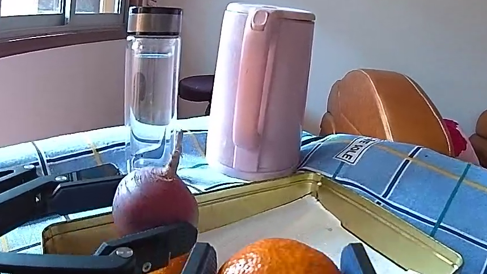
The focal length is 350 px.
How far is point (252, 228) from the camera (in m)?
0.34
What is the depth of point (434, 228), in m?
0.37
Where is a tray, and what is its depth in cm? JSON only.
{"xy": [308, 218], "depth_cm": 36.3}
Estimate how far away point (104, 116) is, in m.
1.74
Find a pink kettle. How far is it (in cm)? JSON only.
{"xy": [264, 43], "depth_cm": 34.9}
